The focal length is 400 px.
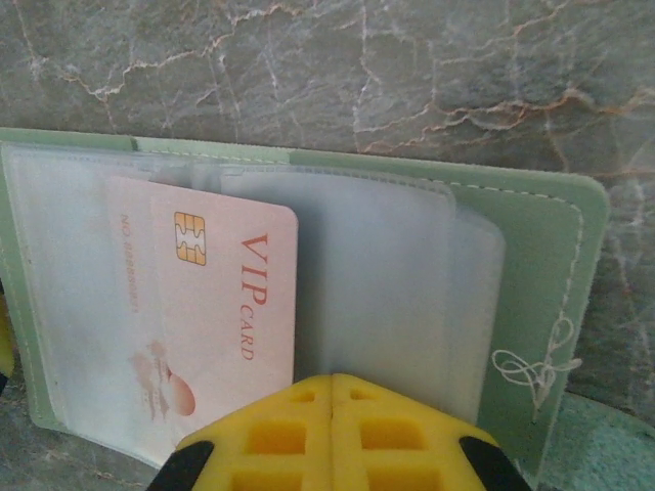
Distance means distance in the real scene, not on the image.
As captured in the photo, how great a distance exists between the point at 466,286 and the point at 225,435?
49mm

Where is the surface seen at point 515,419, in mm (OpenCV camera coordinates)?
(38, 37, 82)

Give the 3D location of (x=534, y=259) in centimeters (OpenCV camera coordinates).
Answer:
(3.7, 0.3, 7.2)

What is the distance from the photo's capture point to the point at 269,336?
0.087m

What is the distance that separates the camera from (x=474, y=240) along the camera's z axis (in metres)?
0.071

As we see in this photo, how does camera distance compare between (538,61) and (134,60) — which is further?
(134,60)

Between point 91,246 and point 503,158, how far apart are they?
0.102 m

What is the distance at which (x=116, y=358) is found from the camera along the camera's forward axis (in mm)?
115

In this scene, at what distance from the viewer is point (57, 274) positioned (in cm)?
11.5

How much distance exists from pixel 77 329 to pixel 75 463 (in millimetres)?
78

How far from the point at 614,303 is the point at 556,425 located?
0.028m

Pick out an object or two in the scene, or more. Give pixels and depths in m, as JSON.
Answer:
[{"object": "pale pink credit card", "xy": [220, 307], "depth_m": 0.091}, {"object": "card holder", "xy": [532, 276], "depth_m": 0.073}]

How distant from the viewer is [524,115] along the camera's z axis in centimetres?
6.9

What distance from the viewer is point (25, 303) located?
0.411 ft

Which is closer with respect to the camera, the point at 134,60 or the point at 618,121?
the point at 618,121

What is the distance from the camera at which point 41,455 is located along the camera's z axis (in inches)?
6.57

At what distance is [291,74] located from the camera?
83mm

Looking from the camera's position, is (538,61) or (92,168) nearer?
(538,61)
